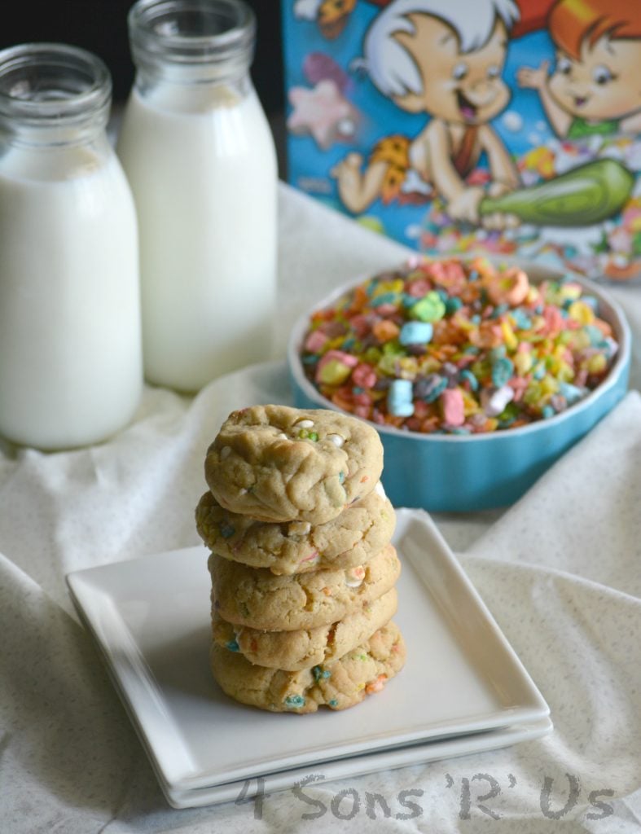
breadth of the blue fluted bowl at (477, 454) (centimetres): 12.9
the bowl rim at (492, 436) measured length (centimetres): 14.2
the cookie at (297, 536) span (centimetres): 6.1
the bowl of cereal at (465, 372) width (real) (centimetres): 13.6
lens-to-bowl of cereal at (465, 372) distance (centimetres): 80.5
